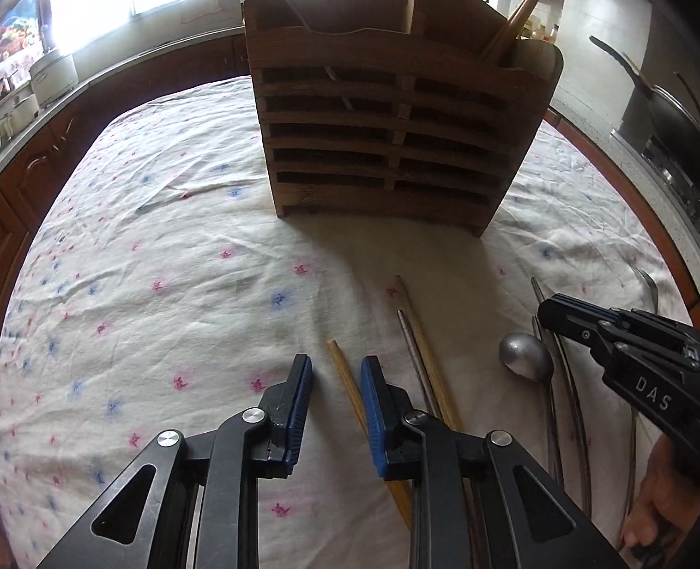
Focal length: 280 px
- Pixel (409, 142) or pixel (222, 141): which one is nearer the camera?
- Pixel (409, 142)
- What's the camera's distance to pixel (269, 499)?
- Approximately 89 mm
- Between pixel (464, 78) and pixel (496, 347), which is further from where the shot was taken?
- Pixel (496, 347)
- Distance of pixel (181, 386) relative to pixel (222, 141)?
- Approximately 222 mm
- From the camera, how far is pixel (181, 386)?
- Approximately 111 mm
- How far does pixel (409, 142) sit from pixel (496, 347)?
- Approximately 115 mm
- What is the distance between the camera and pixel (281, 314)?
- Approximately 137 mm
